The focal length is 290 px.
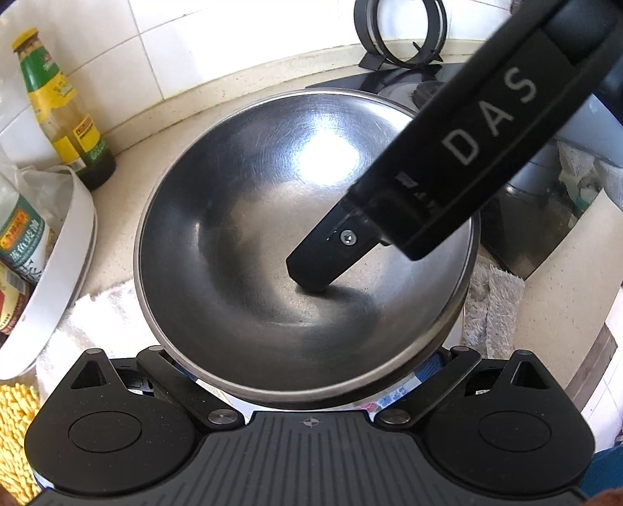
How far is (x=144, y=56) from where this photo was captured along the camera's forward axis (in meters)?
0.268

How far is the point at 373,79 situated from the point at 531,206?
310mm

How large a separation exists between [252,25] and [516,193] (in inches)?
16.29

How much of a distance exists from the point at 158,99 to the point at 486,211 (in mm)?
436

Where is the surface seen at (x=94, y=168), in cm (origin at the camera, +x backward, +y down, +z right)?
(-27.7, -11.9, -27.1)

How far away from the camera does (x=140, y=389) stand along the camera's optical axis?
82mm

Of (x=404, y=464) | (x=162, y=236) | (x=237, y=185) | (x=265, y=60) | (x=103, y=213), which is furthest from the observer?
(x=265, y=60)

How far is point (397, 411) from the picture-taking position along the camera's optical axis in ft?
0.202

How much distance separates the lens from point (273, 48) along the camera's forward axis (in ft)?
1.186

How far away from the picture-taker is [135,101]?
12.20 inches

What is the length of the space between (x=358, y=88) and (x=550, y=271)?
1.140 feet

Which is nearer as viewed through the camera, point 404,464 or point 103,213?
point 404,464

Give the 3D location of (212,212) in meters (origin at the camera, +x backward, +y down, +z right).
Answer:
(-0.120, -0.022, -0.042)

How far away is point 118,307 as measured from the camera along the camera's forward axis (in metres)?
0.202

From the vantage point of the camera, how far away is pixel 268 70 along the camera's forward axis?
377mm

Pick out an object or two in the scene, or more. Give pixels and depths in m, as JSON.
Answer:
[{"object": "steel bowl", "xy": [273, 218], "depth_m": 0.130}, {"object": "stove", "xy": [409, 78], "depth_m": 0.394}]

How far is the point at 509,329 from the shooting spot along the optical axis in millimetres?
167

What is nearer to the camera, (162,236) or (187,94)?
(162,236)
